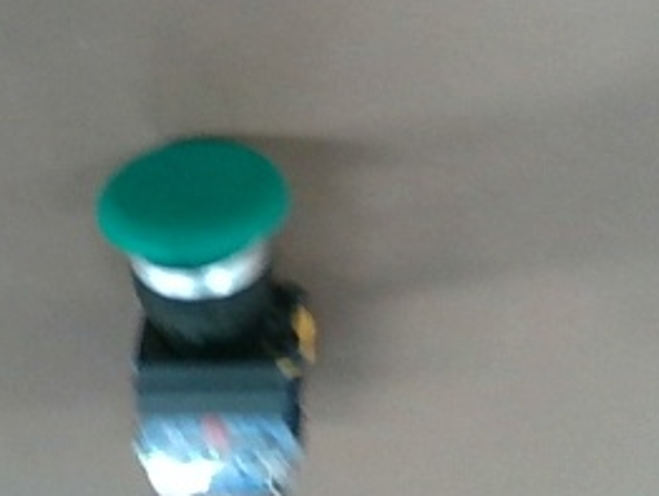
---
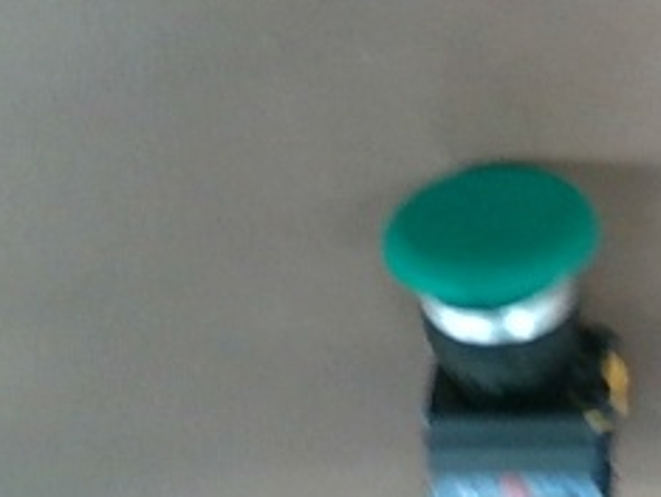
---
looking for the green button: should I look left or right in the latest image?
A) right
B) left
A
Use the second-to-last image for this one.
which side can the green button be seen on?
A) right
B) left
B
